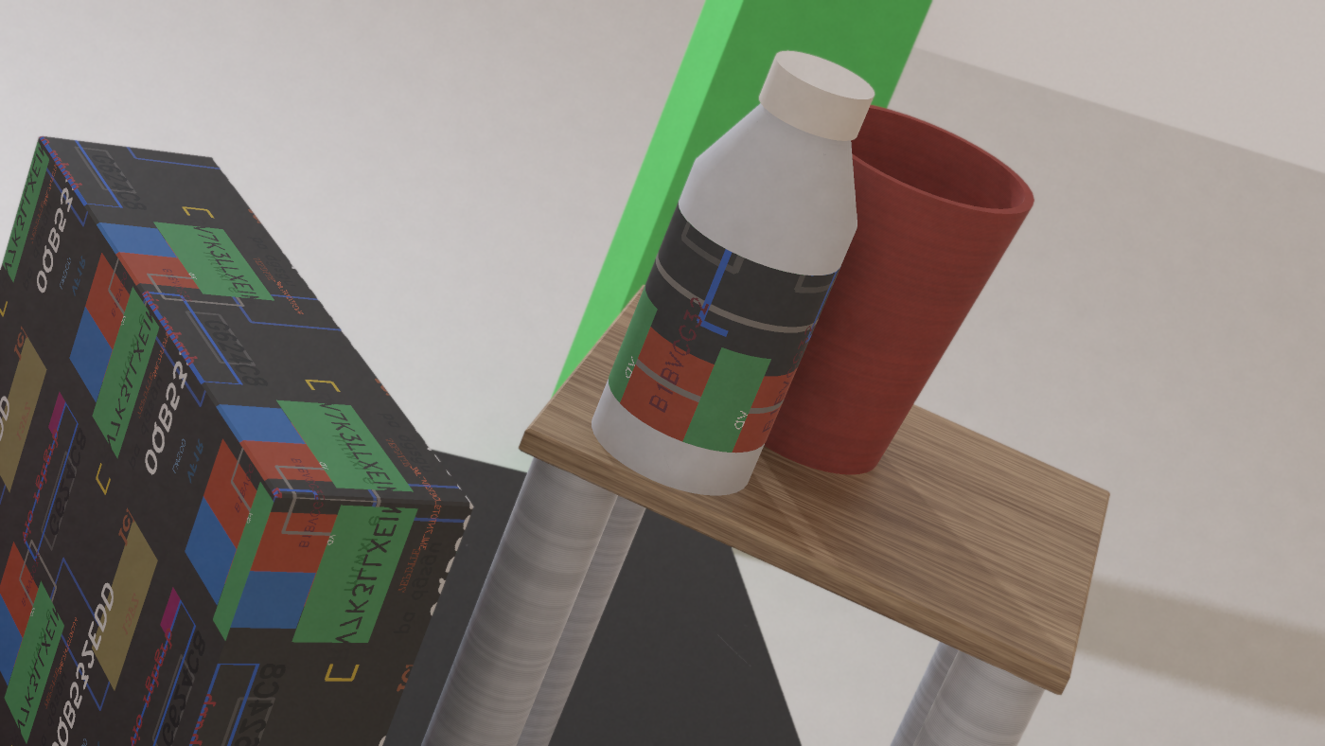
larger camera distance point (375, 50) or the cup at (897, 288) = point (375, 50)
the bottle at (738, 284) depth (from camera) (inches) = 29.8
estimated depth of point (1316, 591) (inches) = 154.8
